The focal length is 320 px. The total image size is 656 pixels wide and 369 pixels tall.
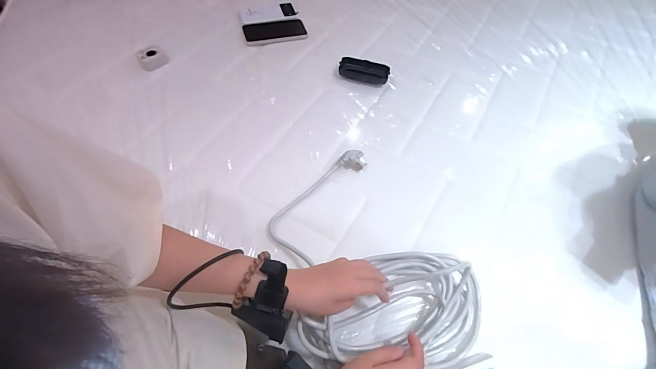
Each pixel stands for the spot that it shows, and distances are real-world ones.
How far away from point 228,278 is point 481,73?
74.0cm

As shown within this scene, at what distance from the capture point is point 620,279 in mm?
534

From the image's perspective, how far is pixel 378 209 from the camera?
1.881 feet

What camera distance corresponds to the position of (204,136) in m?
0.638

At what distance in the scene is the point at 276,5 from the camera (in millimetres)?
917

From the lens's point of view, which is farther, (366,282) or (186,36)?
(186,36)

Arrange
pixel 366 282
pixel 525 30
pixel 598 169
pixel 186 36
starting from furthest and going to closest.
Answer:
pixel 525 30 > pixel 186 36 > pixel 598 169 > pixel 366 282

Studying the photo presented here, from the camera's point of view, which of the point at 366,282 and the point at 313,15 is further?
the point at 313,15

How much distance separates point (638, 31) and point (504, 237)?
3.015 ft

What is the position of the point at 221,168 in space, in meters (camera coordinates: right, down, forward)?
(-0.194, -0.029, 0.587)

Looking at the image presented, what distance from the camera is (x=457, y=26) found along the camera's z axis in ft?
2.927

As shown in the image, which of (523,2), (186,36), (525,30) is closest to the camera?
(186,36)

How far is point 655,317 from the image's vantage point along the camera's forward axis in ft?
1.624

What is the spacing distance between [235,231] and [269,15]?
2.046ft

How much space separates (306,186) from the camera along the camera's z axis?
580mm

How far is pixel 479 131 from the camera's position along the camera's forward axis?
68.4cm

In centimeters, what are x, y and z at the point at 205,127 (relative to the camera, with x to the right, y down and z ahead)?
(-24.6, -11.4, 65.2)

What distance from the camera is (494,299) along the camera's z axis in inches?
19.75

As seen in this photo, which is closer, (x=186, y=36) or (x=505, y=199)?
(x=505, y=199)

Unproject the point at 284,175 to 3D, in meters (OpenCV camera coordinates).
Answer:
(-0.080, -0.017, 0.596)

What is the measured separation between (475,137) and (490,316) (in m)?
0.354

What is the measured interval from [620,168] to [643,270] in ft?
0.740

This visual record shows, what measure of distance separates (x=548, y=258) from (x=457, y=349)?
236 mm
